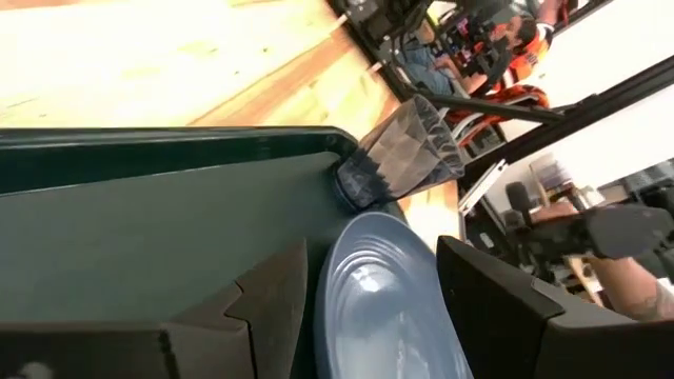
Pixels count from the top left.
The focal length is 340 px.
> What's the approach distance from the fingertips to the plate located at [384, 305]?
17.7 centimeters
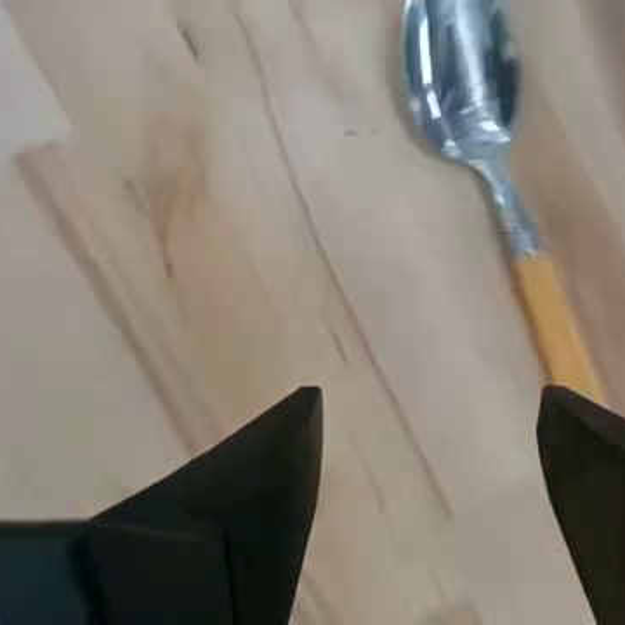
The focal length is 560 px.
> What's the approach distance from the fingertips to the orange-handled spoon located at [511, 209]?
12.0 centimeters
